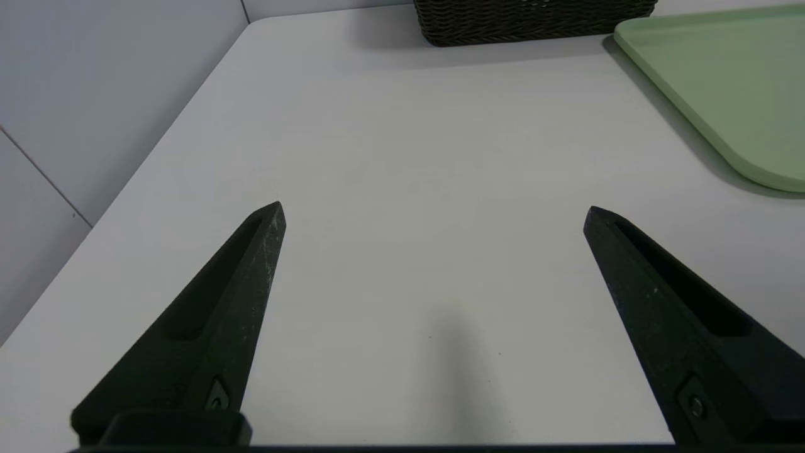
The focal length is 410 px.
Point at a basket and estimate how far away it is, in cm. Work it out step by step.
Pixel: (460, 22)
Edge pixels: (419, 23), (618, 23)
Size in pixels = 618 - 419 = 199 px
Real size: about 20.6 cm
Depth = focal length * real size / size in pixels = 410 * 20.6 / 199 = 42.4 cm
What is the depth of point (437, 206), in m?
0.259
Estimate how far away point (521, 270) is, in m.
0.217
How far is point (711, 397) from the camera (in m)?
0.072
